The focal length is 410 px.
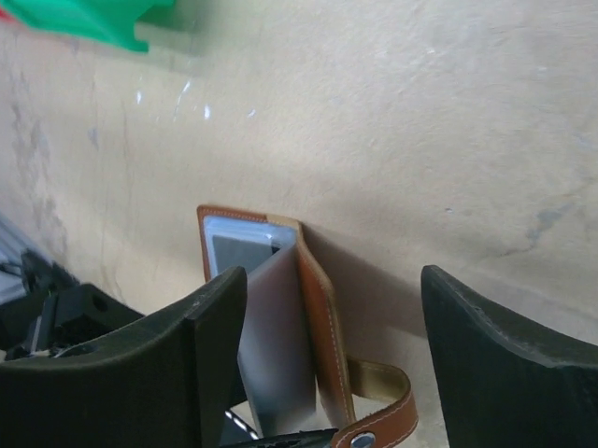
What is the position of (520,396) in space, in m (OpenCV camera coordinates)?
(0.038, 0.030, 0.066)

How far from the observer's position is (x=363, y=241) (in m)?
0.195

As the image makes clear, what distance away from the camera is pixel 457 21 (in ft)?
0.461

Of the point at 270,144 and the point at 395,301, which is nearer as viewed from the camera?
the point at 395,301

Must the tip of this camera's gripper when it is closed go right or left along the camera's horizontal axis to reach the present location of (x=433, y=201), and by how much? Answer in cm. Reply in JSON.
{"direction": "right", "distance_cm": 4.3}

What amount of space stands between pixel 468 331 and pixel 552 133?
0.267 feet

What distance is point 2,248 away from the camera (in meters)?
0.612

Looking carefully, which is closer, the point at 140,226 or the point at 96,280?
the point at 140,226

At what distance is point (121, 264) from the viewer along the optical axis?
1.250 feet

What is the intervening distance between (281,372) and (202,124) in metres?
0.150

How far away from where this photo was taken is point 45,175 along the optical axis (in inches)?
17.20

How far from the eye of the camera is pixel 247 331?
0.605ft

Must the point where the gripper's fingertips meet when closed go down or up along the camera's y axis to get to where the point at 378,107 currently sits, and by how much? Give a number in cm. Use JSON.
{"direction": "up", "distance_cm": 6.7}

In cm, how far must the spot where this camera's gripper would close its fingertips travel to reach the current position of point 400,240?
4.8

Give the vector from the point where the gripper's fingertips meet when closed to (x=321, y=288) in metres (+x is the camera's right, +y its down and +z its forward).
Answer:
(-0.002, 0.011, 0.032)

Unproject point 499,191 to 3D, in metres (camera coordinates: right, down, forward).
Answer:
(0.076, -0.012, 0.147)

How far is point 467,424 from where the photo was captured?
94mm

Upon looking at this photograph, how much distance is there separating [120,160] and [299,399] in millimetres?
231

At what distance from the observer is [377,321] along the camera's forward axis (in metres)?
0.204

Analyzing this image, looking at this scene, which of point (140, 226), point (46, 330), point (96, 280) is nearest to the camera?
point (46, 330)

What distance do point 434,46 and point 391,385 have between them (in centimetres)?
15.1

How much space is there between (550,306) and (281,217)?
0.138m

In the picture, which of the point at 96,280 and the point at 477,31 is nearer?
the point at 477,31

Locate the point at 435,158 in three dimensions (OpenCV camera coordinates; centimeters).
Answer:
(5.5, -2.7, 16.0)

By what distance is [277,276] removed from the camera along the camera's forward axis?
0.640 feet

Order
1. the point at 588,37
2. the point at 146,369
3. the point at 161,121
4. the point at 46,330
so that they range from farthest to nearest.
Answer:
1. the point at 161,121
2. the point at 46,330
3. the point at 588,37
4. the point at 146,369
